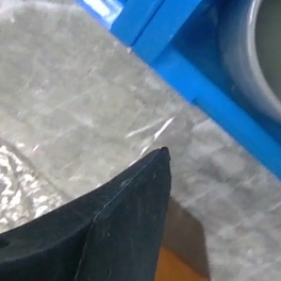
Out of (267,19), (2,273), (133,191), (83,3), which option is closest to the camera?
(2,273)

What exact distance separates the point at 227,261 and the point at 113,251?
0.222m

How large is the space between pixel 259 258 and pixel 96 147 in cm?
12.6

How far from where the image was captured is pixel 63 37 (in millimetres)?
283

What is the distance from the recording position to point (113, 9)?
22.1 centimetres

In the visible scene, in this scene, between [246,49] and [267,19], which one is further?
[267,19]

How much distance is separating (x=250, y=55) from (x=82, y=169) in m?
0.144

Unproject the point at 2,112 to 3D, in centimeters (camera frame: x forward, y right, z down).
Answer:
(29.4, -7.7, -1.7)

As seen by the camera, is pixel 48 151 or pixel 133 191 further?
pixel 48 151

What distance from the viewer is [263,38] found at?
27.1cm

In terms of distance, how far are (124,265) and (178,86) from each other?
13.7 cm

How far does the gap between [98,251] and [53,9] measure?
22.0cm

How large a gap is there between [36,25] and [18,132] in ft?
0.208

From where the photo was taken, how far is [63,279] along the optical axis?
7.3 cm

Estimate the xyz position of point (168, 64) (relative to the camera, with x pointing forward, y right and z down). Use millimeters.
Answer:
(225, 14, -37)

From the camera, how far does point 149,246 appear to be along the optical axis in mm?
125

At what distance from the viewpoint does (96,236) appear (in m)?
0.087

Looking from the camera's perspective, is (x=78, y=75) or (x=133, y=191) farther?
(x=78, y=75)

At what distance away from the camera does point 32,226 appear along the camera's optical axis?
0.314 feet

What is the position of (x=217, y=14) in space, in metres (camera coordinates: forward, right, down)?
(0.262, 0.044, -0.073)

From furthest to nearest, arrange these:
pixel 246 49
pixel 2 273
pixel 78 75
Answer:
pixel 78 75 > pixel 246 49 > pixel 2 273

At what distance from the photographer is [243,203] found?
29.3 cm

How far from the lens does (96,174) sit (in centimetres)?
29.7
